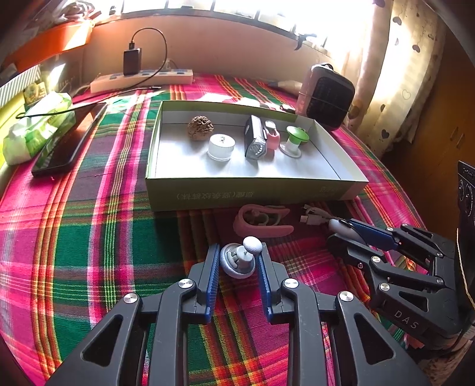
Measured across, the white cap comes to 2.6 cm.
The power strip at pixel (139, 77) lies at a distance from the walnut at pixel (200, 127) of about 28.3 cm.
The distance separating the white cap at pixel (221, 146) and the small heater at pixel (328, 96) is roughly 26.9 cm.
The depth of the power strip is 29.3 cm.
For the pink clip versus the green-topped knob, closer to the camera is the pink clip.
